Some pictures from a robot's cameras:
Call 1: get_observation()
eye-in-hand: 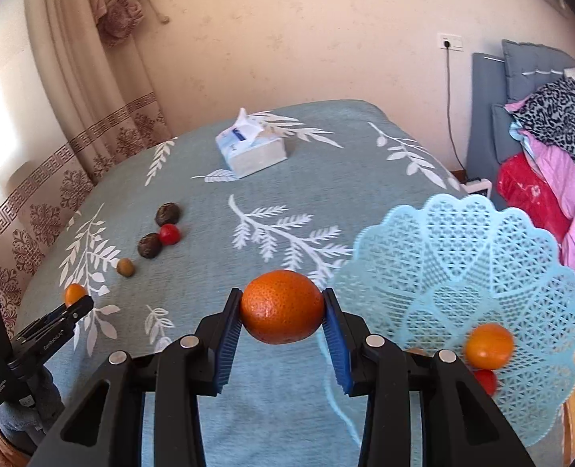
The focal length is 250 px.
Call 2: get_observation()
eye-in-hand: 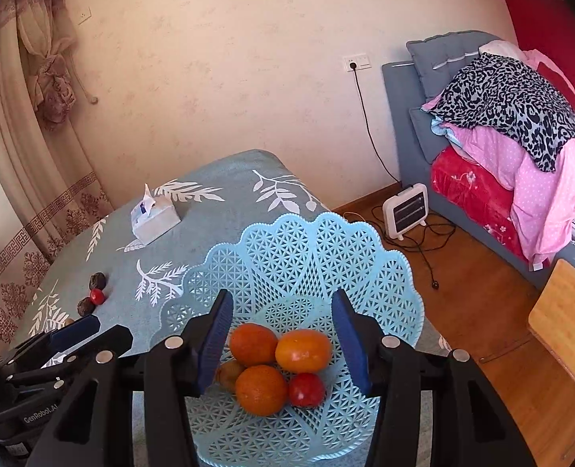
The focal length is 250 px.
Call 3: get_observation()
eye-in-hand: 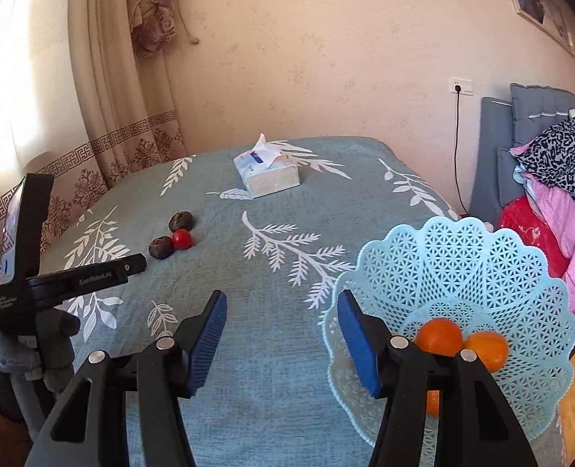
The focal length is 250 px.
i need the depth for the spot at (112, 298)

Approximately 0.260 metres

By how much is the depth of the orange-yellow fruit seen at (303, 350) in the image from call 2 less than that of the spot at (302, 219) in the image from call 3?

0.196 metres

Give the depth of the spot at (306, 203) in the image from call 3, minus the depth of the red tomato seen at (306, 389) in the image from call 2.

0.241 metres

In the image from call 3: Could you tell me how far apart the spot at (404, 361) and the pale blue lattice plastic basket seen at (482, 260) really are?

Approximately 0.195 metres

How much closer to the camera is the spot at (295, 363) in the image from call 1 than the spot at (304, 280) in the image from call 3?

0.080 metres

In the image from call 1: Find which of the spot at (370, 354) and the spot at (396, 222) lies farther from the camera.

The spot at (396, 222)

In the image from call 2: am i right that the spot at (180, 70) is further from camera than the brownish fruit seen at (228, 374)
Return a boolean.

True

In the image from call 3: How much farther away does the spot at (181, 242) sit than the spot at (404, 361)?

Approximately 0.256 metres

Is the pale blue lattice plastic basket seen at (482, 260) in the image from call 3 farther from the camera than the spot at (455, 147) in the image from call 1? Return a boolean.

False

